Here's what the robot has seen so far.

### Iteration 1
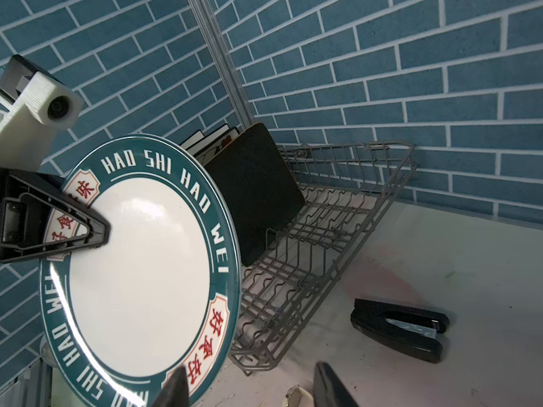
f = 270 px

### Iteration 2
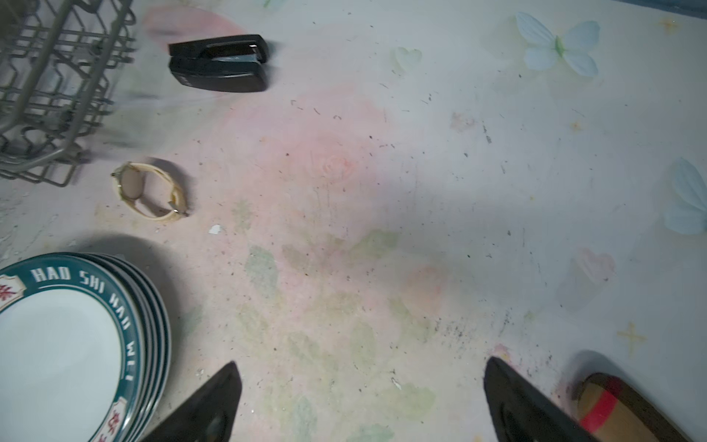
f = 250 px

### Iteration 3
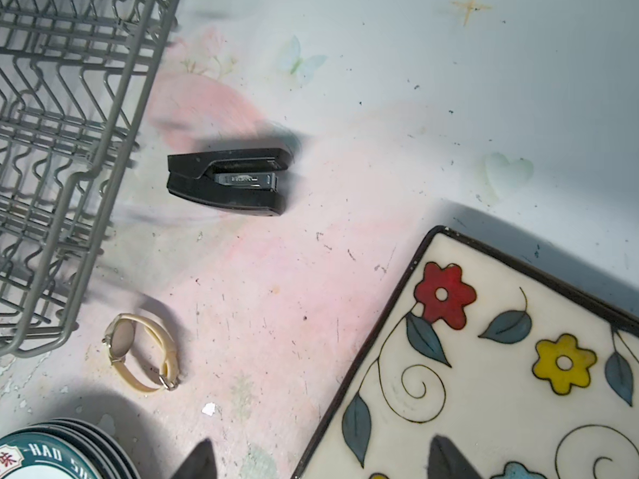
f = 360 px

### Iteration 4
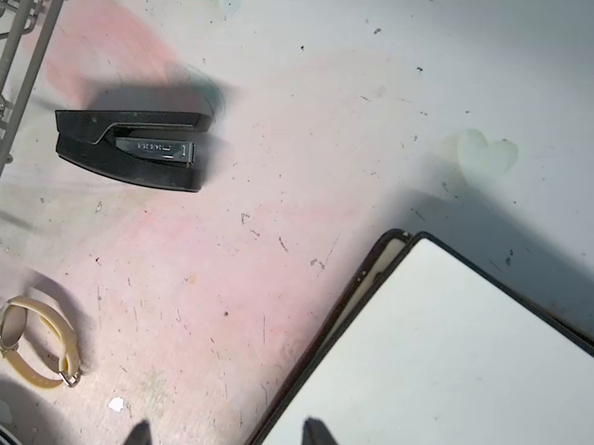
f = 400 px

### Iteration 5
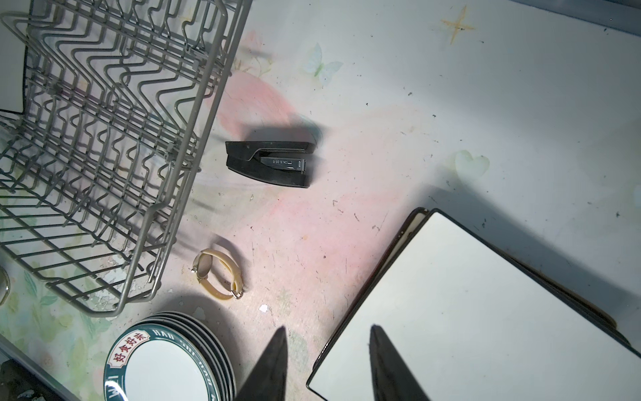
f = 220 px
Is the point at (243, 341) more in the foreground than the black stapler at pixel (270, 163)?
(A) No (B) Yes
(A)
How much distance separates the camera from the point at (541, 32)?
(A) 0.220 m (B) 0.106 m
(A)
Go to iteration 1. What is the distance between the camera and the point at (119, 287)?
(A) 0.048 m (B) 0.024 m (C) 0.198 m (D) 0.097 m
(C)
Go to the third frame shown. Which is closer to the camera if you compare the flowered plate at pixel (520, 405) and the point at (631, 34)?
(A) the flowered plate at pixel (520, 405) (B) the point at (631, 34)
(A)
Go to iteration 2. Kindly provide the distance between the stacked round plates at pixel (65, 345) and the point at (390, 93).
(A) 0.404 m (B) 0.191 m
(A)
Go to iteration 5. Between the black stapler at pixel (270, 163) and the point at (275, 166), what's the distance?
0.006 m
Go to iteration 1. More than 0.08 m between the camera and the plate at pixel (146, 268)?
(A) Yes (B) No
(A)
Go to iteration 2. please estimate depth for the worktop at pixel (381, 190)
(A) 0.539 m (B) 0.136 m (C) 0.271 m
(C)
